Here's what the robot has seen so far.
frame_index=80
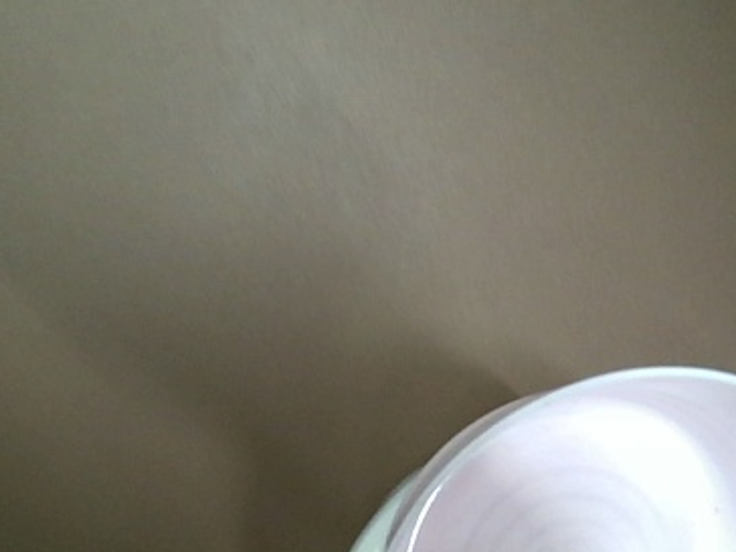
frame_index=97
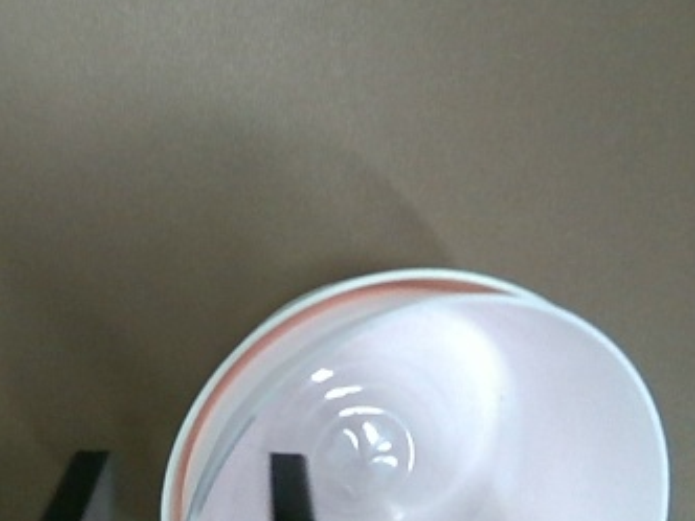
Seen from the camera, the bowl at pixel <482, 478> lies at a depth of 239 mm.
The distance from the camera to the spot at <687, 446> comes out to 269 mm.
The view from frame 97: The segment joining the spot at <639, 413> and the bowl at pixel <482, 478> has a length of 51 mm.
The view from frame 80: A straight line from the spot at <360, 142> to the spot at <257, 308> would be 68 mm long.
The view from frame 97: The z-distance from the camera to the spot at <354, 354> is 228 mm.
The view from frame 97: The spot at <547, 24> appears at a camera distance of 230 mm.
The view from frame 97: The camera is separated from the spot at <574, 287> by 249 mm.
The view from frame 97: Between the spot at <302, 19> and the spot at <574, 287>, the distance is 111 mm.
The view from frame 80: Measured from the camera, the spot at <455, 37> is 277 mm away.
